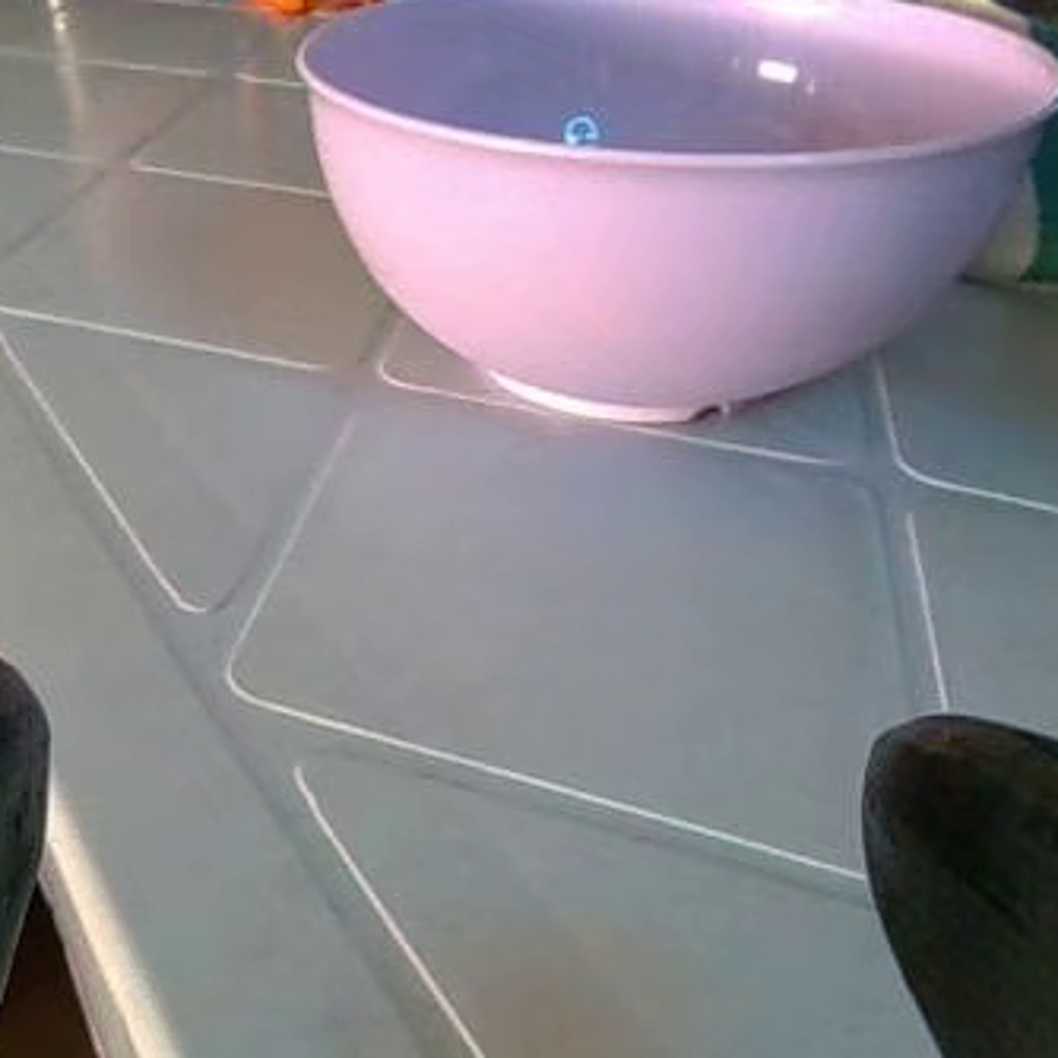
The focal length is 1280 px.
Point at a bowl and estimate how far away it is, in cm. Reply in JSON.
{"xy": [663, 197], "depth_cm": 20.4}
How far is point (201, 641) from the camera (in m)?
0.209
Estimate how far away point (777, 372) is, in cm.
24.2
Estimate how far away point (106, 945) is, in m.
0.166
